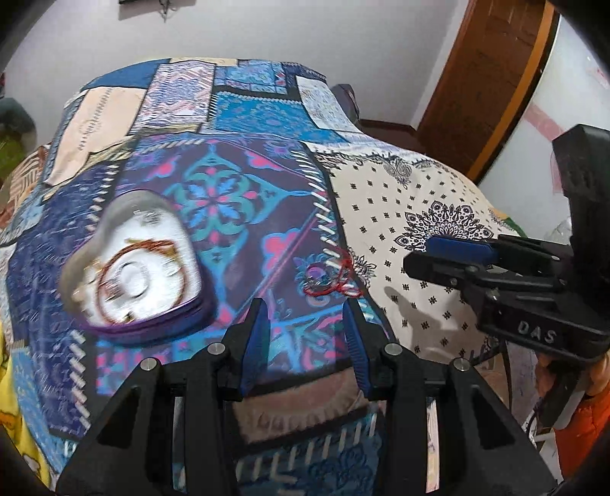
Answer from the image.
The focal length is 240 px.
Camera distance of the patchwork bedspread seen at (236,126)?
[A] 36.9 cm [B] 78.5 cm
A
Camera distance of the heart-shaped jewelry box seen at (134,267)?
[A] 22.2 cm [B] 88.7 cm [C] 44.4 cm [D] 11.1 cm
D
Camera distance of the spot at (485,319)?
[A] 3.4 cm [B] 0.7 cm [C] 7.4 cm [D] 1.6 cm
C
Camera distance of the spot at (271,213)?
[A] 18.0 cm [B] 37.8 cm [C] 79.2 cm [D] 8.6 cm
A
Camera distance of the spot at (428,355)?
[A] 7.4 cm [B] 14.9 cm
B
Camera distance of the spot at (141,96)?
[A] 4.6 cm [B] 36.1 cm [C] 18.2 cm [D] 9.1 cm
B
